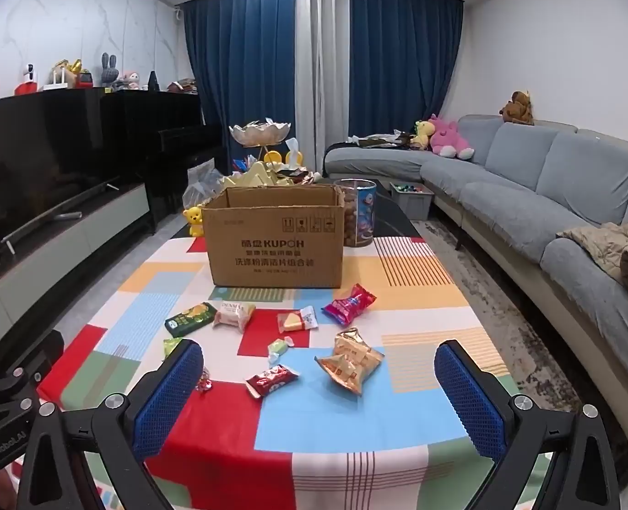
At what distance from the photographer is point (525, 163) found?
143.4cm

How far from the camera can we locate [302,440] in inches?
9.52

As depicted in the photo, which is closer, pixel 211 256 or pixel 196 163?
pixel 211 256

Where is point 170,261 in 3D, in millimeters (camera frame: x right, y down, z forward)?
(-337, 14, 600)

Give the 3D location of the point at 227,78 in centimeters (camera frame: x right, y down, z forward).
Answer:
(-90.2, -182.4, 240.5)

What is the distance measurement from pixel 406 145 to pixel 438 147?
299 millimetres

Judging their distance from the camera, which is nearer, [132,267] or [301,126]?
[132,267]

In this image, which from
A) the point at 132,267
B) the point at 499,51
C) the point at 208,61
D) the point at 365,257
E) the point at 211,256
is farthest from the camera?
the point at 208,61

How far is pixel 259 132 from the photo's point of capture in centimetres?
76.7

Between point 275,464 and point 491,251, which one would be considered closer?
point 275,464

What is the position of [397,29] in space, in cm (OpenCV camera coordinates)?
(84.0, -232.6, 212.0)

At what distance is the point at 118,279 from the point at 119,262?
0.773 ft

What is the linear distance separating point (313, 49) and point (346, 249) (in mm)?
2646

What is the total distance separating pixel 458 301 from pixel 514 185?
59.31 inches

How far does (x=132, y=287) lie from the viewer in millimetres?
500

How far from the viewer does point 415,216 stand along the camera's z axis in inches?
74.56

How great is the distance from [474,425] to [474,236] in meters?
1.439

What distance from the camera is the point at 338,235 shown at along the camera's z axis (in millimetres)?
441

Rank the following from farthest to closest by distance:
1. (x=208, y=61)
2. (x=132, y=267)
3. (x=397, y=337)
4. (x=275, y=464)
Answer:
(x=208, y=61)
(x=132, y=267)
(x=397, y=337)
(x=275, y=464)

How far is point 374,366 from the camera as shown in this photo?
0.320 meters

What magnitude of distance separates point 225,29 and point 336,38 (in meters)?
1.171

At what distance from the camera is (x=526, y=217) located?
2.743 feet

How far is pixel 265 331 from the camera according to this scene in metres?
0.399
